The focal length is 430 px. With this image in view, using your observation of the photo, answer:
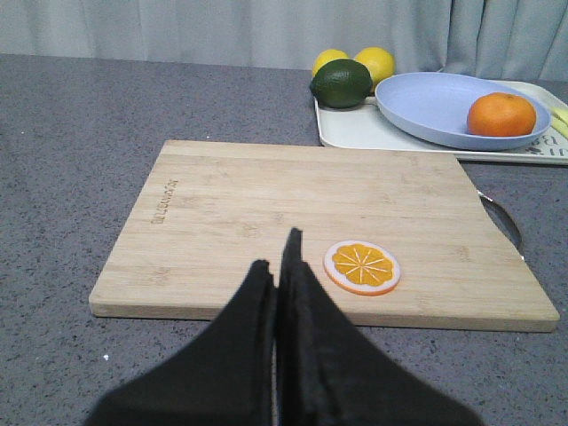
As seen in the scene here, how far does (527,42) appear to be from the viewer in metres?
0.755

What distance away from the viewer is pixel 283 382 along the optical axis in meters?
0.095

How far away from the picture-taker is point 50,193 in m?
0.423

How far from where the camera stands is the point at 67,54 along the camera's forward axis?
75.5 centimetres

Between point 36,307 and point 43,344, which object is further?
point 36,307

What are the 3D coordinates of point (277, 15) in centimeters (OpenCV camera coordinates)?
(-1.2, -29.4, 72.3)

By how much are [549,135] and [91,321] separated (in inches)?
23.20

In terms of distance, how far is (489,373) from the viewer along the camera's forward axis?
0.284 m

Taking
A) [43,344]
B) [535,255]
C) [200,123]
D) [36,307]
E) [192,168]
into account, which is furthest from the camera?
[200,123]

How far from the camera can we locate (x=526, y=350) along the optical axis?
0.301m

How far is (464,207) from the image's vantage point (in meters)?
0.413

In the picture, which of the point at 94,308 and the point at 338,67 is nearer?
the point at 94,308

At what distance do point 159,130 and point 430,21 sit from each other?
485 mm

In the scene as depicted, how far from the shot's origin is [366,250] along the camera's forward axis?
0.347 metres

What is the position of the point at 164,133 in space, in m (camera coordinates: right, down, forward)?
(-0.149, -0.074, 0.540)

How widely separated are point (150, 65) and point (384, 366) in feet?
2.497

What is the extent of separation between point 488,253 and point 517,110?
231mm

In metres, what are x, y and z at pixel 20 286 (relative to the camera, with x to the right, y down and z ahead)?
(-0.195, 0.069, 0.324)

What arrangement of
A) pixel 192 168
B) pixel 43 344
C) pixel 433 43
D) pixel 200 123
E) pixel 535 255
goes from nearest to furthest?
1. pixel 43 344
2. pixel 535 255
3. pixel 192 168
4. pixel 200 123
5. pixel 433 43

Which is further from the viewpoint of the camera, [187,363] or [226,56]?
[226,56]

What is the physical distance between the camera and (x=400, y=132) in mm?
574

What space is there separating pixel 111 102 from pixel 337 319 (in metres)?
0.597

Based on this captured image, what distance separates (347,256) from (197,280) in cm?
11.6
